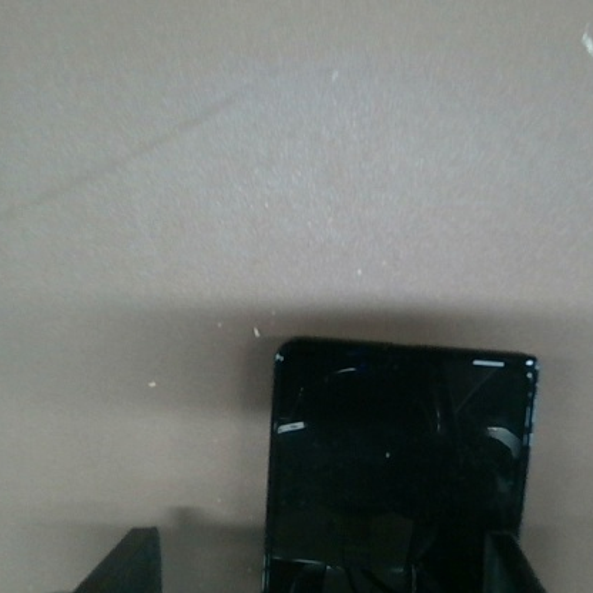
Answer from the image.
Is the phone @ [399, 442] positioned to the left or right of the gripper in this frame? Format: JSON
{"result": "right"}
